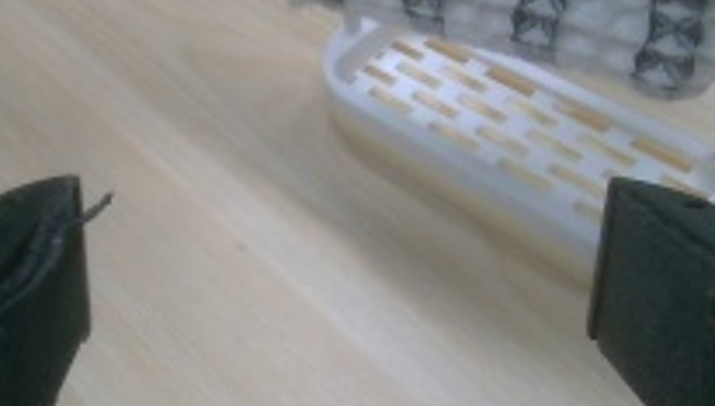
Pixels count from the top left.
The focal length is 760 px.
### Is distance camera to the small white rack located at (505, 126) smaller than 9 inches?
No.

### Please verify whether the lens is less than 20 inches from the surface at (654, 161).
Yes.

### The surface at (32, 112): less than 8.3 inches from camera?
No.

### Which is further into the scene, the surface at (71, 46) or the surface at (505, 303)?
The surface at (71, 46).

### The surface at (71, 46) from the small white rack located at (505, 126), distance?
8.6 inches.

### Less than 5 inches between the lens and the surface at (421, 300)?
No.

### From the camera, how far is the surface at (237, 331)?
10.4 inches.

